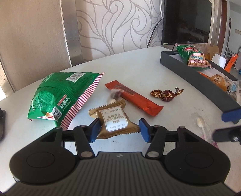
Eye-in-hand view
depth from camera for pixel (105, 141)
Options: 67mm | 226mm | 101mm | 151mm
=> 151mm
Tell me which of the dark monitor at (186, 21) and pixel (109, 164) is more distant from the lens.
Options: the dark monitor at (186, 21) | pixel (109, 164)
=> the dark monitor at (186, 21)
Is the separation between the foil candy at (166, 93) and the camera under 80mm?
Options: Yes | No
=> No
Checking: how far is the foil candy at (166, 93) from the green snack bag at (60, 96)?
Options: 184mm | 327mm | 58mm | 104mm
=> 184mm
camera to the green snack bag at (60, 96) distance pls
Options: 129mm | 73mm
=> 129mm
Is the brown cake packet at (114, 120) at less than 280mm from the camera?
Options: No | Yes
=> Yes
